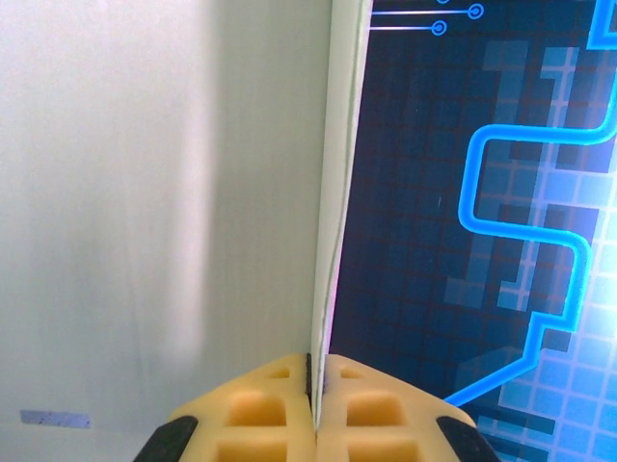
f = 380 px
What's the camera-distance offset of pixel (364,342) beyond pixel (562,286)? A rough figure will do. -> about 3 in
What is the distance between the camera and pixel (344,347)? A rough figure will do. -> about 21 in
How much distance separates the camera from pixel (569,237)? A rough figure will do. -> about 17 in
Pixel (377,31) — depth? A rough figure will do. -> about 19 in
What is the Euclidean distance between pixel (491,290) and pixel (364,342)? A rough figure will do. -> about 7 in
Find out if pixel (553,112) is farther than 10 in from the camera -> yep
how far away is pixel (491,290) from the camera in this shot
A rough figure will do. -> about 19 in
